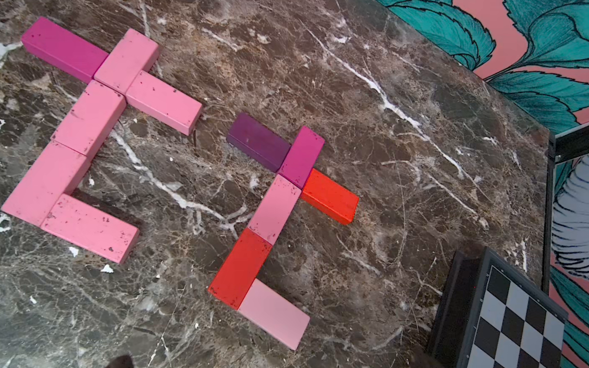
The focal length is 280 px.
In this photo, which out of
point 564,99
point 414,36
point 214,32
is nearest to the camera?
point 214,32

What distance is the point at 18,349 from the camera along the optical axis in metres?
0.176

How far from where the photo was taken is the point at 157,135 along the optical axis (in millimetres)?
259

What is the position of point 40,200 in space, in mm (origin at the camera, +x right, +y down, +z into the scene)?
(-191, 12, 196)

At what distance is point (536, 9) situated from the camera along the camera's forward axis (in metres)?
0.426

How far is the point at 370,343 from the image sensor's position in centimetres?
27.9

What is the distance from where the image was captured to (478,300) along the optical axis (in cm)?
29.6

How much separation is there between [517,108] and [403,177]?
0.913ft

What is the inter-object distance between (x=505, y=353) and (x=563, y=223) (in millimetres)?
322

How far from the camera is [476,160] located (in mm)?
419

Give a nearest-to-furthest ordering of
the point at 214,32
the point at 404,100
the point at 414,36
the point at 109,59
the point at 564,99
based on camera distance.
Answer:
the point at 109,59 → the point at 214,32 → the point at 404,100 → the point at 414,36 → the point at 564,99

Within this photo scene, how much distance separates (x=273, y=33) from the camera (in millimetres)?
350

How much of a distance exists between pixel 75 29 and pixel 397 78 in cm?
37.3

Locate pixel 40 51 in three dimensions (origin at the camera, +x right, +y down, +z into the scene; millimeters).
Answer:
(-216, -104, 231)

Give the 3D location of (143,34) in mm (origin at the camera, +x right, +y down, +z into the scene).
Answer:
(-154, -140, 286)

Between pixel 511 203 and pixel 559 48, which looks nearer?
pixel 511 203

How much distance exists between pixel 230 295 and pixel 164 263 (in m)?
0.062

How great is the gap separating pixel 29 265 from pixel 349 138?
0.323m

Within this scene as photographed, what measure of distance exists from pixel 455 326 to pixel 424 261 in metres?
0.068

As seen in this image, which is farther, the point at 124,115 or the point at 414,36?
the point at 414,36

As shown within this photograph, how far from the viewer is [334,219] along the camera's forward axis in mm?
306

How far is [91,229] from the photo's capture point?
204 mm

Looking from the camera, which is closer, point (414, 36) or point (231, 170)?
point (231, 170)
